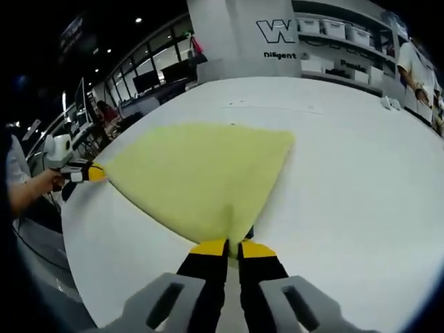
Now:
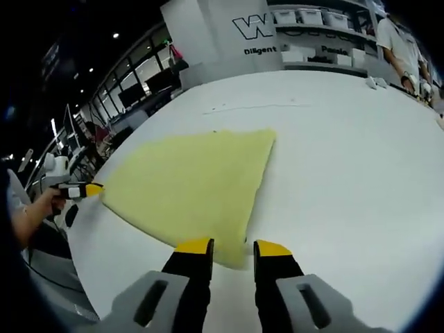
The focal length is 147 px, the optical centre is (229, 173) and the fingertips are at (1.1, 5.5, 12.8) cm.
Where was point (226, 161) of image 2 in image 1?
[243, 154]
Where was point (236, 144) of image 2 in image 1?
[253, 139]
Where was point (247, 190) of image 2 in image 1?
[260, 188]
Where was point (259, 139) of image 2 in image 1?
[277, 138]
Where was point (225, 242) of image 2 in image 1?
[231, 236]
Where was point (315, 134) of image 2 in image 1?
[331, 143]
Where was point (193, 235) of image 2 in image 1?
[201, 224]
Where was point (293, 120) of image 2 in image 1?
[310, 125]
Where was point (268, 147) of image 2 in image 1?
[286, 148]
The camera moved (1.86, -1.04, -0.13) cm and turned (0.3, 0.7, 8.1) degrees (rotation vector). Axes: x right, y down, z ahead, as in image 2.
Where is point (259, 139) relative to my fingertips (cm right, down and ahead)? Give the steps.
In image 1: (277, 138)
Lens distortion: too large to triangulate
Estimated depth ≈ 23.2 cm
Right of the camera ≈ 4.8 cm
Down from the camera ≈ -5.6 cm
From the fingertips = (right, down, depth) - fingertips = (4.8, -5.6, 23.2) - (1.1, 5.5, 12.8) = (3.7, -11.1, 10.4) cm
Would closing now pinch that exact spot? no
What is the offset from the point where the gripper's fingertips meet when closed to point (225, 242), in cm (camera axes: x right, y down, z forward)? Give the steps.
In image 1: (231, 236)
Lens distortion: too large to triangulate
Estimated depth ≈ 13.4 cm
Right of the camera ≈ -0.4 cm
Down from the camera ≈ 6.8 cm
From the fingertips = (right, down, depth) - fingertips = (-0.4, 6.8, 13.4) - (1.1, 5.5, 12.8) = (-1.5, 1.3, 0.6) cm
Would closing now pinch that exact spot? maybe
